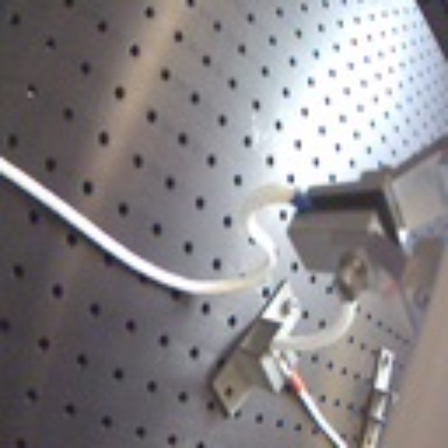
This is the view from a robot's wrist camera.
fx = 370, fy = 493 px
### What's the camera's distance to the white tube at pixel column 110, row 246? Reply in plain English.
The camera is 207 millimetres from the white tube at pixel column 110, row 246.

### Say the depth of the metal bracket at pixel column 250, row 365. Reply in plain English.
Somewhere near 259 millimetres.

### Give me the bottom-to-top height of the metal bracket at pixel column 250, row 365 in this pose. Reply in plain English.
It stands 29 millimetres high.

